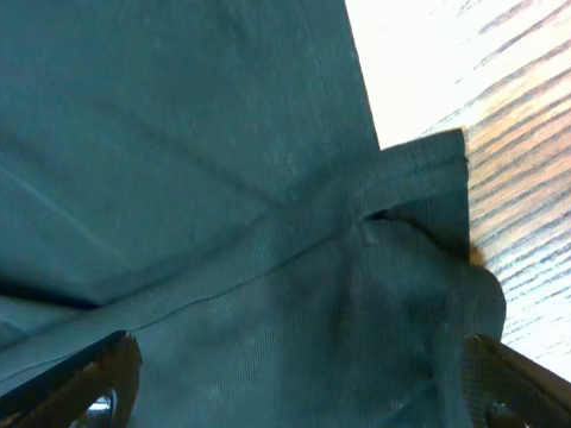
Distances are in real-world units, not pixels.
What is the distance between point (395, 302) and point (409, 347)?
22 mm

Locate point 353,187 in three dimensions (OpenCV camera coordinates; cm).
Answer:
(2.9, -1.1, 15.9)

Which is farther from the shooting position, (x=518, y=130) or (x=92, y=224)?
(x=92, y=224)

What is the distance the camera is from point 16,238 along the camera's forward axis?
23.5 cm

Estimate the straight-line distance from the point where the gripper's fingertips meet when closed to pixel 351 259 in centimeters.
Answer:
7.7

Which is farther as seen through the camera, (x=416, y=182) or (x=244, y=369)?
(x=244, y=369)

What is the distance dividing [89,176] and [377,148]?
0.149m

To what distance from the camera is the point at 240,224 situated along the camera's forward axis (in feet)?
0.594

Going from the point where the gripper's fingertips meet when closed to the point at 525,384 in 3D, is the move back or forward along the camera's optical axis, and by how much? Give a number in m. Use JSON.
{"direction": "back", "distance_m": 0.028}

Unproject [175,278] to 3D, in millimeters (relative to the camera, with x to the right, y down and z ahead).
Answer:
(-56, 33, 201)

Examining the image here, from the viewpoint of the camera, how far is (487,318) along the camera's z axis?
14.8cm

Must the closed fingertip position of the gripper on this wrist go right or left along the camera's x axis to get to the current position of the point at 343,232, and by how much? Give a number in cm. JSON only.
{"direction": "right", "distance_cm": 2.2}

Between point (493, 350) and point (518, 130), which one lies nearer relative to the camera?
point (493, 350)

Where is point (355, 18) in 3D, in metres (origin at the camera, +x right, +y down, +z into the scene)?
(0.027, -0.074, 0.145)

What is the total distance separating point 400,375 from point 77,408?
5.36 inches

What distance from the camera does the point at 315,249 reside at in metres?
0.172

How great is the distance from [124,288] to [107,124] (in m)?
0.088

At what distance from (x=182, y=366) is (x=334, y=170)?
0.136 m

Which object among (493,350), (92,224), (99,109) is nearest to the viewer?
(493,350)

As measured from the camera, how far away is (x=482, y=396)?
83mm

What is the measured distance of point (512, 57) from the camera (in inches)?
5.15

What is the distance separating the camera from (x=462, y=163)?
0.143 m

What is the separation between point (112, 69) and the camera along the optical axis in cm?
18.6

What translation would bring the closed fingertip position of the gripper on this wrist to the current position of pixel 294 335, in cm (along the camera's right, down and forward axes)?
(0.1, 2.4, 9.1)

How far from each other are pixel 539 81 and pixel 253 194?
0.118 metres

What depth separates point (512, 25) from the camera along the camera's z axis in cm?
12.9

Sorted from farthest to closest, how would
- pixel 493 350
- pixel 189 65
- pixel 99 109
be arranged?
pixel 99 109 → pixel 189 65 → pixel 493 350
